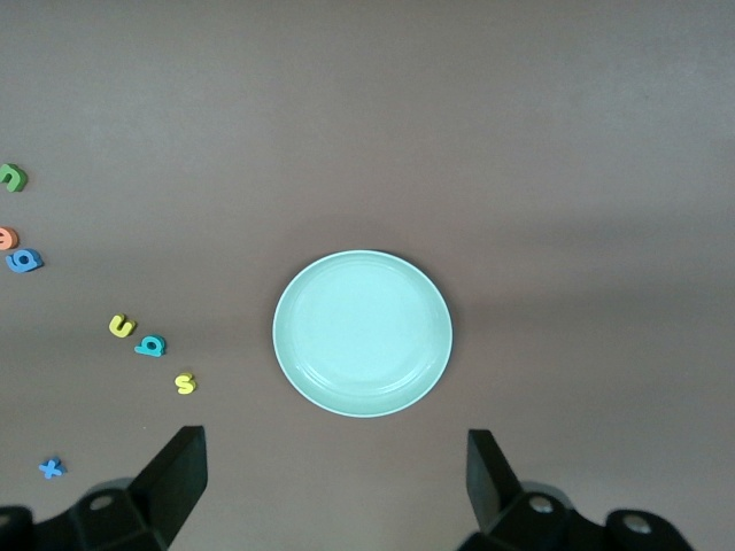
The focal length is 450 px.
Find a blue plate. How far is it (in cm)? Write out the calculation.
Location: (363, 321)
Opposite edges: (273, 334), (451, 334)
Span in the image = 451 − 273 = 178 px
Physical span ≈ 20.1 cm
Distance from the camera = focal length × physical span ÷ span in the image = 450 × 20.1 ÷ 178 = 50.8 cm
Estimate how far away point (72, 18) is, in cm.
44.4
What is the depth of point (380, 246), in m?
0.492
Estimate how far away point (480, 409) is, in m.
0.539
